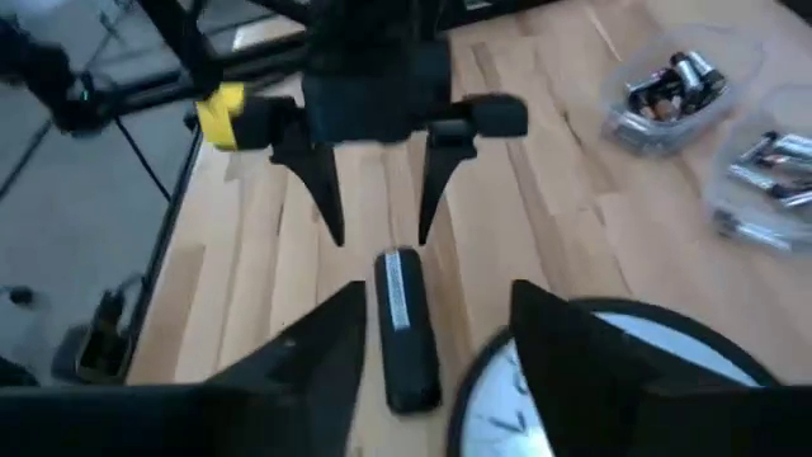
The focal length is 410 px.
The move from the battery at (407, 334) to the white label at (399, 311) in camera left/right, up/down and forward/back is 0.3 inches to the left, 0.6 inches up and 0.5 inches forward.
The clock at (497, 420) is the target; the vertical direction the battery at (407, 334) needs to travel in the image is down.
